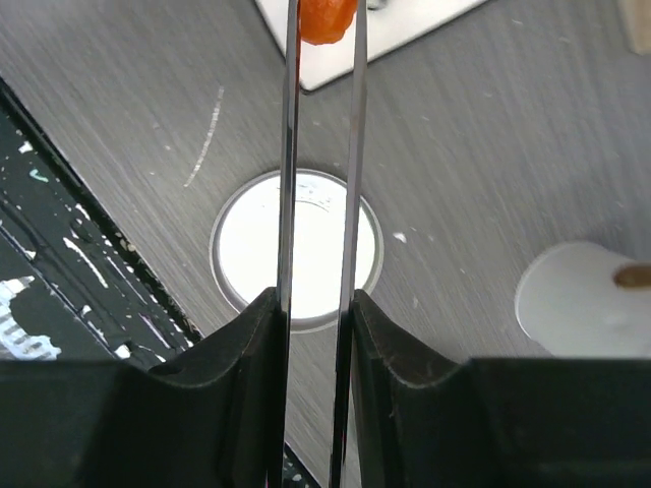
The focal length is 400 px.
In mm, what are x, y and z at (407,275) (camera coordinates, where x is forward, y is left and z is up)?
(353, -77, -23)

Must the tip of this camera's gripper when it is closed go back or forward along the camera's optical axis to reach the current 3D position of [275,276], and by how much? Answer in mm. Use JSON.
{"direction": "forward", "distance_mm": 187}

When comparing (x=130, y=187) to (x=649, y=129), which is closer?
(x=130, y=187)

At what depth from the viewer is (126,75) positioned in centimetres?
28.1

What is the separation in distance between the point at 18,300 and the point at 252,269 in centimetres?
18.8

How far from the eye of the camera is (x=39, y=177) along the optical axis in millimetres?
294

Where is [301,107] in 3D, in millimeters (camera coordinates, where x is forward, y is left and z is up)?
(301, 14, 107)

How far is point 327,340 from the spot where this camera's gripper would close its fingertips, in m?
0.224

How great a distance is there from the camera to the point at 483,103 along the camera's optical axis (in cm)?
31.5

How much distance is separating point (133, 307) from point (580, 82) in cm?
40.9

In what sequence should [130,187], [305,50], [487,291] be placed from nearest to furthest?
[305,50] < [130,187] < [487,291]

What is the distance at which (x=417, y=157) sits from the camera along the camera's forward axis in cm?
32.2

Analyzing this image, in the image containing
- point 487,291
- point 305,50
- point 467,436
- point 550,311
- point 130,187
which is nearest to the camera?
point 467,436

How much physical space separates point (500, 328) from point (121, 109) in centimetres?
37.5

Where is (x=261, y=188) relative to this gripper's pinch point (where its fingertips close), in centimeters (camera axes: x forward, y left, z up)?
(16.2, 4.3, 6.5)

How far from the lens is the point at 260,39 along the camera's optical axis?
0.284 metres

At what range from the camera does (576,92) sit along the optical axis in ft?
1.051

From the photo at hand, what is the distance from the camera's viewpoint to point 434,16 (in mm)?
278

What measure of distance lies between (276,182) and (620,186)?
303 mm

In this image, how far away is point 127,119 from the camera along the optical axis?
0.951 feet

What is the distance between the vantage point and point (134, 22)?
0.272 m

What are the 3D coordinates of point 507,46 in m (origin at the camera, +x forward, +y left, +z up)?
(0.304, -0.144, 0.155)

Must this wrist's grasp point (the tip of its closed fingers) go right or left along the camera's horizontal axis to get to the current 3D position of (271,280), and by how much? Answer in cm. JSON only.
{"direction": "left", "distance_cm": 3.9}

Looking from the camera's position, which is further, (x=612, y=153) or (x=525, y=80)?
(x=612, y=153)

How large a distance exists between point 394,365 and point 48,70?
320 millimetres

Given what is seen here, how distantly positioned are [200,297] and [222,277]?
28mm
